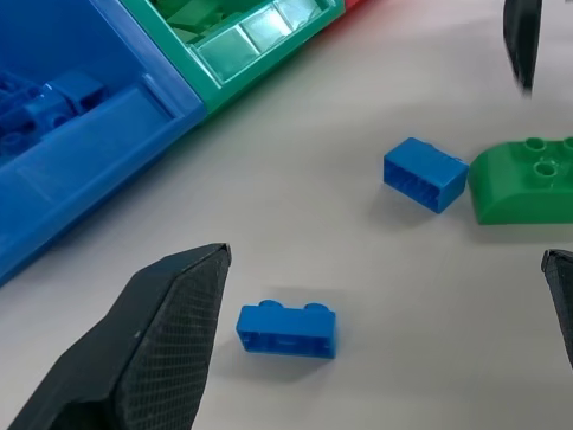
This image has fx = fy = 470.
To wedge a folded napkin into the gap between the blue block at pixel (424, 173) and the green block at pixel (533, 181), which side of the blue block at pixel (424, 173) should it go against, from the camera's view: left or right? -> right
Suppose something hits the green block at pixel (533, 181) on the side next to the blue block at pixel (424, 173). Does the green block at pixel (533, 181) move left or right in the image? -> right
